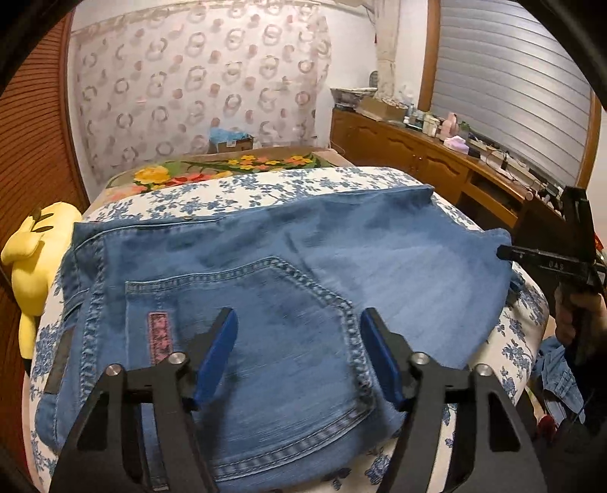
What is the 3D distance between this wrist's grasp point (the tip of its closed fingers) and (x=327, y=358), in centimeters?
3.5

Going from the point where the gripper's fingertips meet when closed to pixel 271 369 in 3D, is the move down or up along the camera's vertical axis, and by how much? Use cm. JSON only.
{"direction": "down", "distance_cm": 3.3}

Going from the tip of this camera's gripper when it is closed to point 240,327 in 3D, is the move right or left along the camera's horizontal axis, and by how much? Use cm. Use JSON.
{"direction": "left", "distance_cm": 3.7}

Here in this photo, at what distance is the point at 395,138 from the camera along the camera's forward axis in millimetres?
1457

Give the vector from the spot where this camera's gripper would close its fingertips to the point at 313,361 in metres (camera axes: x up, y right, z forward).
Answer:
(-0.030, 0.010, 0.003)

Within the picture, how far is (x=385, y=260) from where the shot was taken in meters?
0.209

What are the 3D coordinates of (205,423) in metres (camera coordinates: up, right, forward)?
(-0.092, -0.050, 0.097)

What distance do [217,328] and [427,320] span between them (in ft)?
0.480

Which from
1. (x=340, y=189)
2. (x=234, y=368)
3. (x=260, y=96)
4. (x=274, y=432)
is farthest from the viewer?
(x=260, y=96)

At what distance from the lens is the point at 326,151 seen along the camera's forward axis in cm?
149.9

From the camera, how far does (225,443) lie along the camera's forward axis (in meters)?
0.091

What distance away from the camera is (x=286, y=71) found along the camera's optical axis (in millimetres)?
1579

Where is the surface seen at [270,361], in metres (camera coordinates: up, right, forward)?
(-0.064, -0.016, 0.132)

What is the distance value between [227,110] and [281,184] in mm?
1785

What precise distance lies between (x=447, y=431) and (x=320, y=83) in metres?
2.376

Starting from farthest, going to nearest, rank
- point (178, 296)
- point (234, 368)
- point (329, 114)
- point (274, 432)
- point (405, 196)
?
point (329, 114) → point (405, 196) → point (178, 296) → point (234, 368) → point (274, 432)

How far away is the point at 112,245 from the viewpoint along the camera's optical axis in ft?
0.498

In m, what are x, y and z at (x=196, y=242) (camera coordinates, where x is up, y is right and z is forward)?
(0.012, -0.089, 0.195)

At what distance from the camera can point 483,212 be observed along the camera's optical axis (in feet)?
3.633

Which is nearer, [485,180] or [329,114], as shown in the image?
[485,180]

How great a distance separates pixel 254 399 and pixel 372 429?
2.65 inches

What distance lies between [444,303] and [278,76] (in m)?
2.153

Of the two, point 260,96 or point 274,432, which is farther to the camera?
point 260,96

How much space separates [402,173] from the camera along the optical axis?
1.663 feet

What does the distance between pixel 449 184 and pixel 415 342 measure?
142.6 cm

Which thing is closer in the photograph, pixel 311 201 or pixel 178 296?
pixel 178 296

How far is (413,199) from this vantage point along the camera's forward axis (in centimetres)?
33.1
